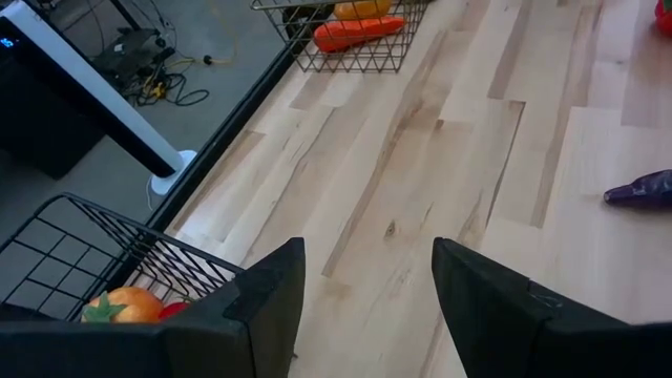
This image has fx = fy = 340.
Which way should the camera turn, left or right, for the fruit located at (124, 306) to leave the frame before whatever is at the centre of the current view does?
Right.

Suppose a light puff of air blows the eggplant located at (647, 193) slightly toward the camera's right. Do the eggplant and the fruit located at (124, 306) end up further apart or closer together?
Further apart.

If you scatter-plot the objects' pixel coordinates on matplotlib's default y-up axes without inverting them, which of the fruit located at (124, 306) or the eggplant is plotted lower?
The eggplant.

Is the eggplant closer to the image's right edge than to its left edge?
Yes.

